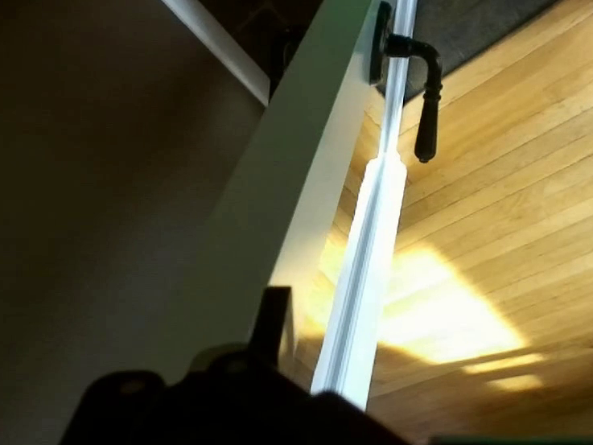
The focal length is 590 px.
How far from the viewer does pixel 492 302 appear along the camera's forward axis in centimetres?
190.8

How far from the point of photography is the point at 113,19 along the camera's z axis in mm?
1269

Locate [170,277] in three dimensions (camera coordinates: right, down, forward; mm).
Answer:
(-230, 102, 1108)

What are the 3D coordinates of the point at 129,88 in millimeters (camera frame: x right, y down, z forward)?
(-332, -268, 1223)

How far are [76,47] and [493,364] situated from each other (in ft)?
5.624

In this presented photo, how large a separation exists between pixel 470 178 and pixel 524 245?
11.01 inches

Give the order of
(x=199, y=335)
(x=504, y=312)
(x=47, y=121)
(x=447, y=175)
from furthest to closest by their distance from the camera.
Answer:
1. (x=504, y=312)
2. (x=447, y=175)
3. (x=47, y=121)
4. (x=199, y=335)

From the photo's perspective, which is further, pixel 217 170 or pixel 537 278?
pixel 537 278

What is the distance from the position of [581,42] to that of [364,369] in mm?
891

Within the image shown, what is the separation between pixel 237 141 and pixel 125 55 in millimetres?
307

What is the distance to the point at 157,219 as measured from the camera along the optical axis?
1141 millimetres

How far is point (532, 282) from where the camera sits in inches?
70.51

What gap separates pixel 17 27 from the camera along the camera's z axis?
108.1 centimetres

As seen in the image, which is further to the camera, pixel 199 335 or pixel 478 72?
pixel 478 72

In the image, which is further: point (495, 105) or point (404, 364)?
point (404, 364)

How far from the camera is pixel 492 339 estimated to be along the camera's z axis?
2020 mm

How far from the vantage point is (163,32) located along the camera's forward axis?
53.99 inches

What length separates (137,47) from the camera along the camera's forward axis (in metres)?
1.290

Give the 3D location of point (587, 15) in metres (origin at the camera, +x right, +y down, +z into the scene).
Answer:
(0.648, -0.461, 1.276)

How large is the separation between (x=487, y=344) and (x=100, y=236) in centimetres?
149.0

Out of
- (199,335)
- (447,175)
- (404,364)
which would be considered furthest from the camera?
(404,364)

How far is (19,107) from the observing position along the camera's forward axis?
1.019 metres

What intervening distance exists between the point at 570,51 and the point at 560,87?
3.51 inches
